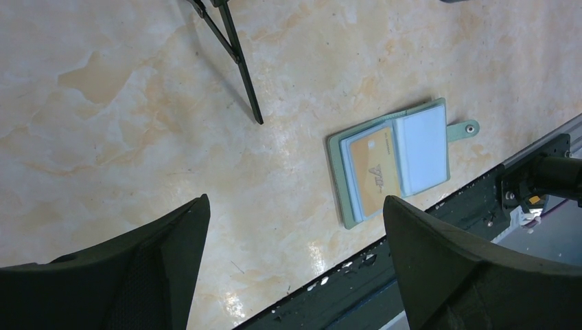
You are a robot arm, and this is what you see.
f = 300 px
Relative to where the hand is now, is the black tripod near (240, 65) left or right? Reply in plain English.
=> The lateral correction needed for the black tripod near (240, 65) is to the left.
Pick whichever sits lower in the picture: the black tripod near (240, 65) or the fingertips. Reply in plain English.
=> The fingertips are lower in the picture.
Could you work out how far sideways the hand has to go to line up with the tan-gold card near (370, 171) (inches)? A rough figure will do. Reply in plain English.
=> The left/right displacement of the tan-gold card near (370, 171) relative to the tool tip is 3 inches to the right.
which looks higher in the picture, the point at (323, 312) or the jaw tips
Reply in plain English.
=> In the picture, the jaw tips appear higher than the point at (323, 312).
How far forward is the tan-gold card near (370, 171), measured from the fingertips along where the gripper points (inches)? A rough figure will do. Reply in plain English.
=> The approach-axis offset between the TCP and the tan-gold card near (370, 171) is 5 inches.
